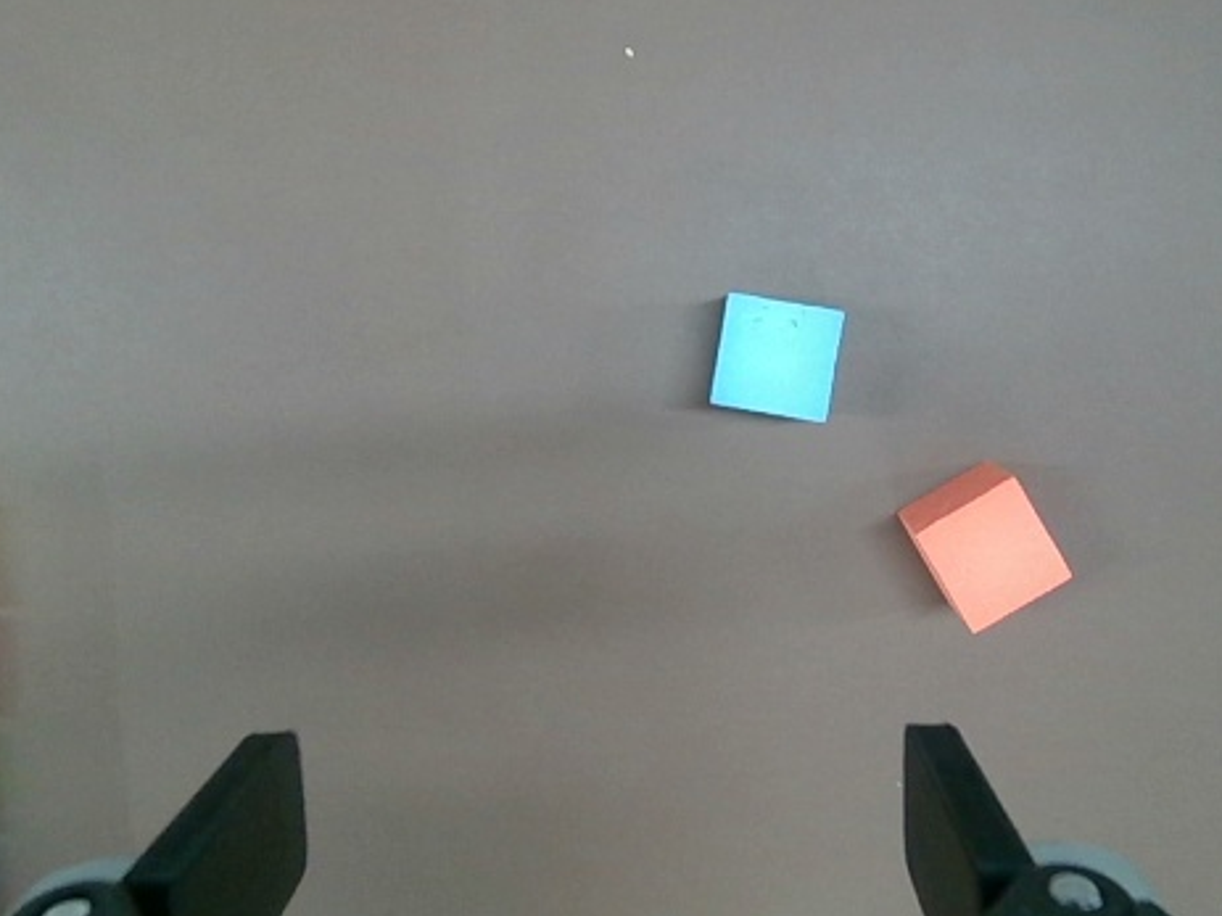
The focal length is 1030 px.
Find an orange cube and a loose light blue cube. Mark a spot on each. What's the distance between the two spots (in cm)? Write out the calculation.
Orange cube: at (985, 550), depth ≈ 53.2 cm
Loose light blue cube: at (777, 357), depth ≈ 53.1 cm
Offset across the image ≈ 14.8 cm
Depth offset = 53.2 − 53.1 = 0.1 cm
Distance = √(offset across the image² + depth offset²) = √(14.8² + 0.1²) = 14.8 cm
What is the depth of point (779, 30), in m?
0.577
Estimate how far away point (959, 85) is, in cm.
57.6
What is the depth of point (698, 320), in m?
0.587
